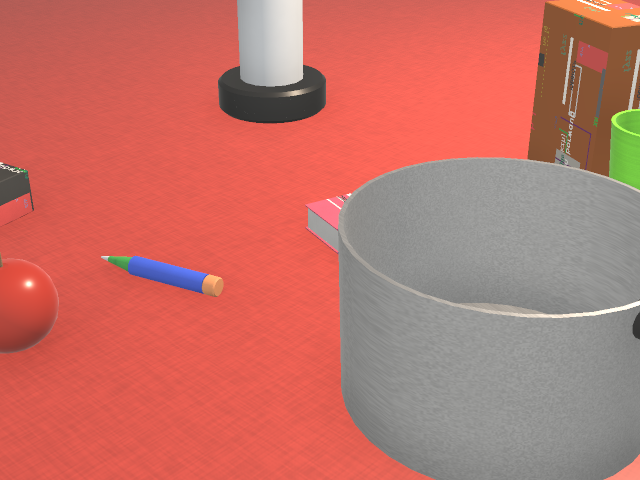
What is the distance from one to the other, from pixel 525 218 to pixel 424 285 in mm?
84

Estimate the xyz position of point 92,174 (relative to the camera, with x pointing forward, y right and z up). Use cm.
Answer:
(87.3, -21.9, 6.3)

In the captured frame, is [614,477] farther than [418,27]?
No

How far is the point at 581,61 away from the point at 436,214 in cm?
24.4

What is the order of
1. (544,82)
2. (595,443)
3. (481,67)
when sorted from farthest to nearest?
(481,67) > (544,82) > (595,443)

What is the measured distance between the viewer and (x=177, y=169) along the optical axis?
88.3cm

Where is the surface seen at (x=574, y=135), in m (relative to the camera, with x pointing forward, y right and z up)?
(0.794, 0.222, 0.091)

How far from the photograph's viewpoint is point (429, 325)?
1.498 ft

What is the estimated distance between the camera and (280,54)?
98.4cm

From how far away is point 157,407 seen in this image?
55.7 cm

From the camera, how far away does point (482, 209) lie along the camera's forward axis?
624 mm

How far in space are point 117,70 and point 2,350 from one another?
2.129 ft

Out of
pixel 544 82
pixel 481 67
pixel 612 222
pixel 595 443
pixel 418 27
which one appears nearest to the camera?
pixel 595 443

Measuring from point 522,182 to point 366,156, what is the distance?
0.317m

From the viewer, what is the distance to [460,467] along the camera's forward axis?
489 millimetres

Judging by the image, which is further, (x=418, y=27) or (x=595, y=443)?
(x=418, y=27)

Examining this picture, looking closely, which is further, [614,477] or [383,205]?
[383,205]

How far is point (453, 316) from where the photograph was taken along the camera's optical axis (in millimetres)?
446

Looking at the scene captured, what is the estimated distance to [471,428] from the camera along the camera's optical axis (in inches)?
18.66

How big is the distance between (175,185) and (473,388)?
460mm

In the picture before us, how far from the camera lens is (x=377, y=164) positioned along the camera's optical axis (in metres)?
0.894

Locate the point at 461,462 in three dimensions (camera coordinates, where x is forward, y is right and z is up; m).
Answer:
(0.487, 0.076, -0.119)

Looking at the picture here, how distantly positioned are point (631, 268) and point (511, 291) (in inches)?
3.75
